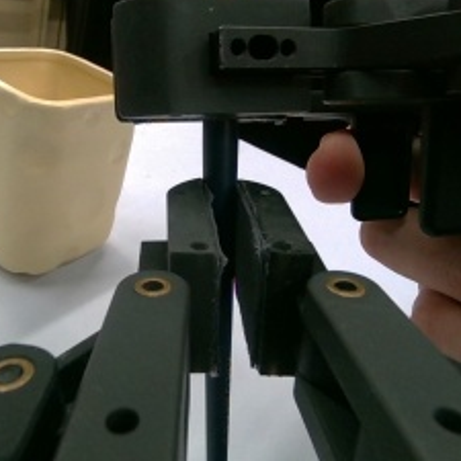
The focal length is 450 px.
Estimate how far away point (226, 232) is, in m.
0.098
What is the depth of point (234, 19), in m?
0.079
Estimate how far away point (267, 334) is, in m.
0.081
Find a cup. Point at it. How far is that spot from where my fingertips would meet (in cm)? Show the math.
Where the fingertips would meet: at (215, 223), depth ≈ 11.2 cm
Cup: at (39, 138), depth ≈ 21.4 cm
Ahead = object depth - fingertip depth = 21.4 - 11.2 = 10.2 cm
Right of the fingertips ≈ -7.5 cm
Down from the fingertips ≈ -3.9 cm
Straight-line distance = √(ahead² + right² + down²) = √(10.2² + (-7.5)² + (-3.9)²) = 13.2 cm
